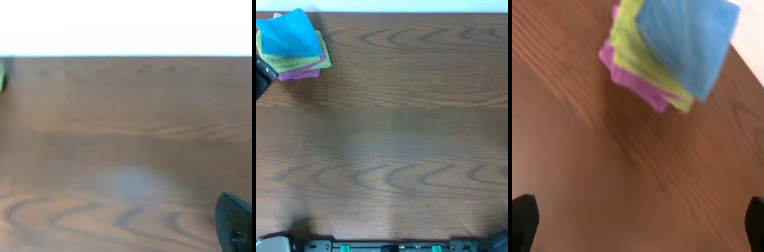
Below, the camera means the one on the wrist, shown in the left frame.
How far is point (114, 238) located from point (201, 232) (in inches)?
6.35

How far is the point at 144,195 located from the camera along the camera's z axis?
47.6 cm

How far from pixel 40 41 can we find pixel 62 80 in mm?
207

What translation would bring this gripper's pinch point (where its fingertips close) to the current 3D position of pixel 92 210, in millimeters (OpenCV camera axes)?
(-59, 138, 361)

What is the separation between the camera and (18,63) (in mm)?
795

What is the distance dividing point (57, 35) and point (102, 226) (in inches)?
25.69

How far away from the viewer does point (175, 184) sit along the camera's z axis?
1.612 ft

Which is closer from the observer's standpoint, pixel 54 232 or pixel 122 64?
pixel 54 232

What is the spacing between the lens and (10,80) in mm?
733

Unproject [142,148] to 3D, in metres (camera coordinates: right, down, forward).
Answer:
(0.038, 0.054, 0.550)

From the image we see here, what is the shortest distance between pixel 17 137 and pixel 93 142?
20.7 centimetres

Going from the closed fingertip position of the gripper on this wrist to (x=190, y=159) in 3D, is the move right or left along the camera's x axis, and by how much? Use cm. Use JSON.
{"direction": "right", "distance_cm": 15.2}

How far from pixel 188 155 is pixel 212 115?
0.147m

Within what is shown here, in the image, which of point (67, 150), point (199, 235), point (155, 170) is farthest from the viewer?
point (67, 150)

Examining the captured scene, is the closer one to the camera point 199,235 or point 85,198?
point 199,235

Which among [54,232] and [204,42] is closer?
[54,232]

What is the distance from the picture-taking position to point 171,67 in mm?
749

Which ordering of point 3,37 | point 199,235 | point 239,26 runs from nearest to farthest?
point 199,235 < point 239,26 < point 3,37

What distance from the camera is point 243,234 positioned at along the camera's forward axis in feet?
0.270

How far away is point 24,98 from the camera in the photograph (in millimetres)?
672

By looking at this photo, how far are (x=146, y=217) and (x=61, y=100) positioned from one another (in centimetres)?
40.9

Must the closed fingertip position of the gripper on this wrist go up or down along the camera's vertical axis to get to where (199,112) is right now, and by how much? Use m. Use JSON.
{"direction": "up", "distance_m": 0.071}

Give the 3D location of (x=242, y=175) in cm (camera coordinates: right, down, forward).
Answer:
(24.5, 10.4, 50.3)

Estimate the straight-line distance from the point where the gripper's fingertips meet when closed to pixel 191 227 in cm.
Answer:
39.7

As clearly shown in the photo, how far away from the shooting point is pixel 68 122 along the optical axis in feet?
1.998

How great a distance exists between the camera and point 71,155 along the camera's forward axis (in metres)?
0.541

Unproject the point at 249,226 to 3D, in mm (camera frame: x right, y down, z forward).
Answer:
(40, 33, 78)
